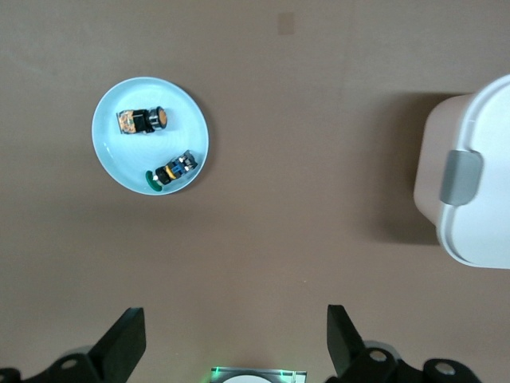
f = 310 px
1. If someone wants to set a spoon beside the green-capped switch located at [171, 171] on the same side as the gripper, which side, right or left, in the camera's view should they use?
Right.
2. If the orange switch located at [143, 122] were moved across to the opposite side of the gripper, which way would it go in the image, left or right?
Right.
